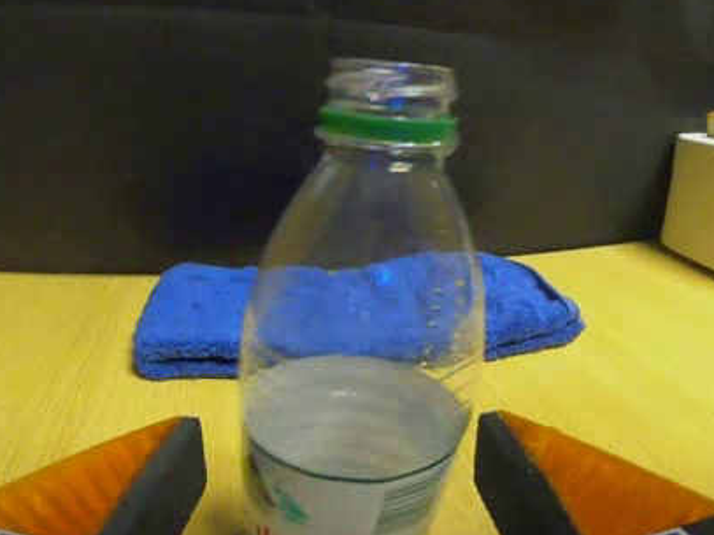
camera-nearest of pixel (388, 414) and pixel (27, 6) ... pixel (388, 414)
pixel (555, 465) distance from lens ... 12.5 centimetres
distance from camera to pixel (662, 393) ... 33.3 centimetres
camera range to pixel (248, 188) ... 44.1 centimetres
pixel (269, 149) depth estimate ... 42.6 centimetres
